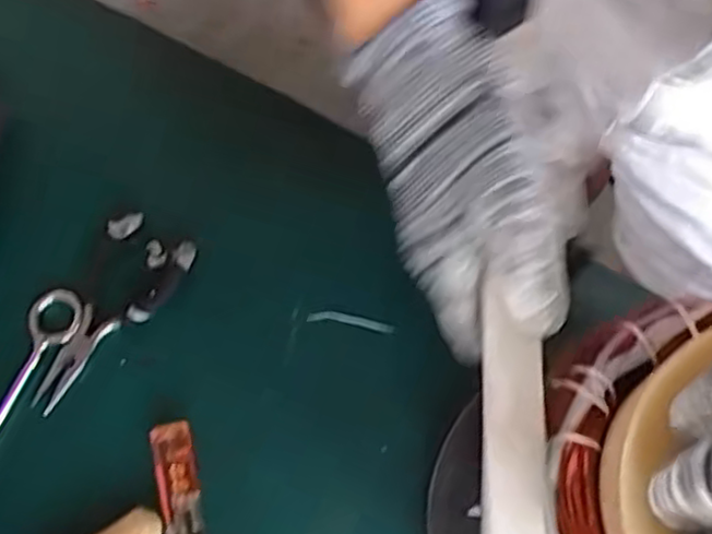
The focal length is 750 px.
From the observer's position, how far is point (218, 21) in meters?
1.341

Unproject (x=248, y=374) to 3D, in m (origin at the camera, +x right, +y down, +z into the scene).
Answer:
(-0.065, 0.065, 0.451)

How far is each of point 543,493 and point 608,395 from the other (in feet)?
0.138

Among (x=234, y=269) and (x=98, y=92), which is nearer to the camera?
(x=234, y=269)

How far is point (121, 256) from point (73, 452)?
12.1 centimetres

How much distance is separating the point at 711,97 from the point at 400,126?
191 millimetres

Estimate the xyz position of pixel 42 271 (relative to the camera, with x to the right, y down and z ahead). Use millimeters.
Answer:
(-194, 3, 462)

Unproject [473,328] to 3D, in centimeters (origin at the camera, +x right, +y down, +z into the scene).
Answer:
(4.4, 2.3, 28.2)

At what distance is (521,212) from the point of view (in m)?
0.252

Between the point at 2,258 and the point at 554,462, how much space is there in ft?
1.176

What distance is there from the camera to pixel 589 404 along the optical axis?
10.22 inches

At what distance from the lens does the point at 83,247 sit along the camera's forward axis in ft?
1.555

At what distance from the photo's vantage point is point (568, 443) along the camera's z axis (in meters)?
0.255

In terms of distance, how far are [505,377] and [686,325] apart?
67 millimetres

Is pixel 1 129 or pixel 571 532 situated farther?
pixel 1 129

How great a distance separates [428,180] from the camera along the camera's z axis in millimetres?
270

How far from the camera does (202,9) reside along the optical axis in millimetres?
1349

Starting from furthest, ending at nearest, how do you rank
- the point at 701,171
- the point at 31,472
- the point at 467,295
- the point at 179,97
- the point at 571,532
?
the point at 179,97
the point at 701,171
the point at 31,472
the point at 467,295
the point at 571,532

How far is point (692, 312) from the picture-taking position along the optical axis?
0.877ft

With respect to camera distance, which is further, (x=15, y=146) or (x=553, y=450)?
(x=15, y=146)

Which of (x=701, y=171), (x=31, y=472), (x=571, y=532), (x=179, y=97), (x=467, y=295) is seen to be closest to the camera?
(x=571, y=532)

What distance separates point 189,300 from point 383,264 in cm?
12.1

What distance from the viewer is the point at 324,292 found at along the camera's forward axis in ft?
1.502
